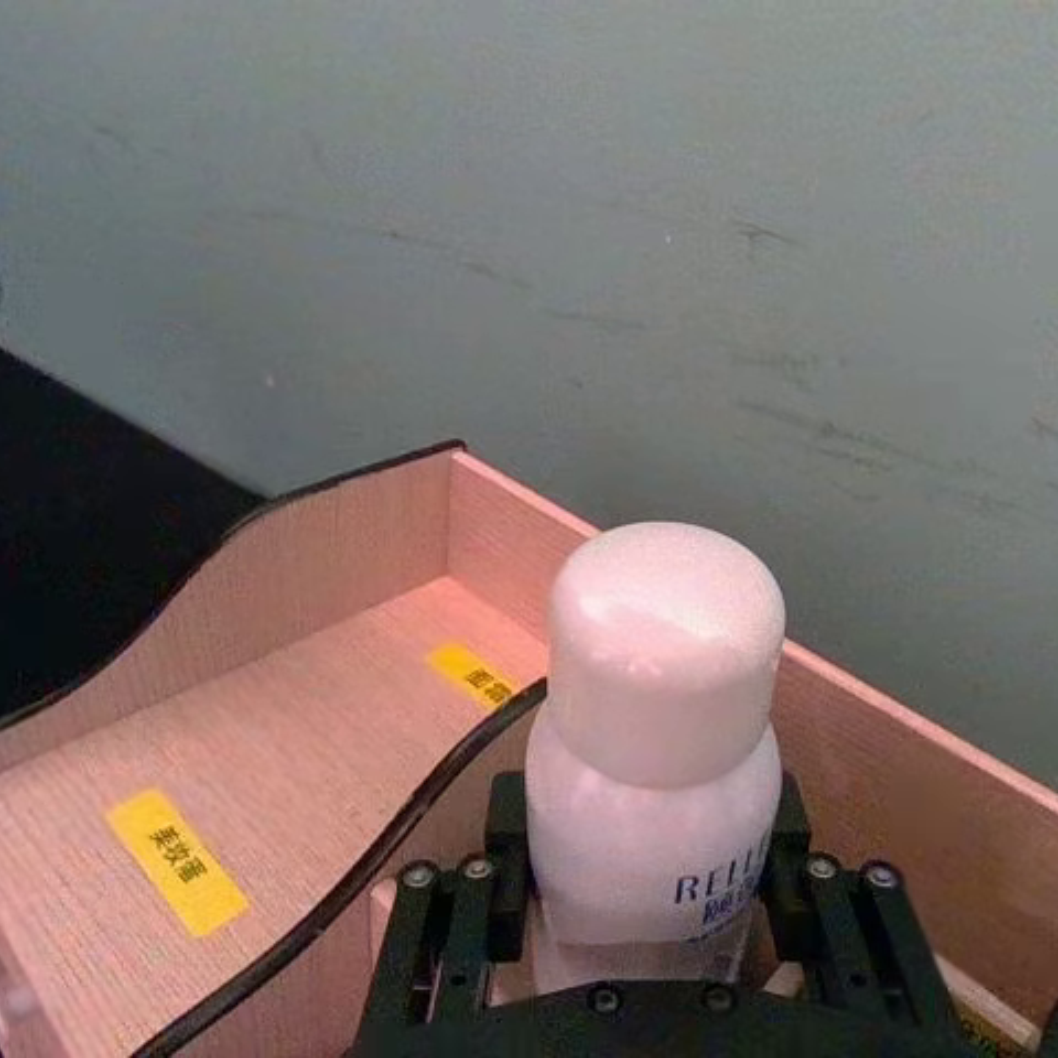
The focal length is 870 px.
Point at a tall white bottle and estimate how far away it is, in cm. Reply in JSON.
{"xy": [655, 754], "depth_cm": 12.1}
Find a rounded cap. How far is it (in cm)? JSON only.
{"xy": [664, 611], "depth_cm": 11.6}
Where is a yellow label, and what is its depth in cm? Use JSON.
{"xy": [179, 865], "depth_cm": 21.7}
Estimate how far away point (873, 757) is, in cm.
22.7
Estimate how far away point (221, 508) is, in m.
0.512
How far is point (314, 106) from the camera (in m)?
0.386
